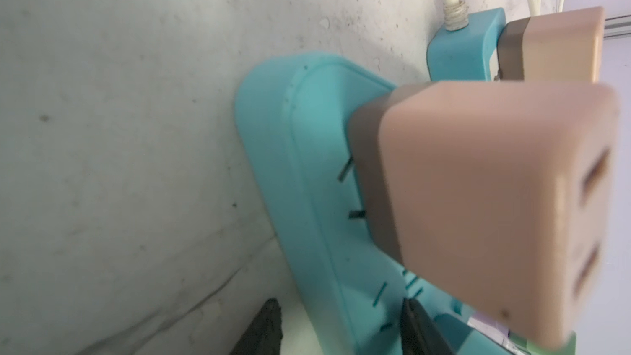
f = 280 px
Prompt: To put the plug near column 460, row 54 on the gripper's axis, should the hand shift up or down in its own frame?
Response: Up.

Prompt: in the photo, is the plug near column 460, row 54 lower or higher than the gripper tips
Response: Higher.

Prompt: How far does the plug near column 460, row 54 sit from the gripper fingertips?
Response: 5.3 inches.

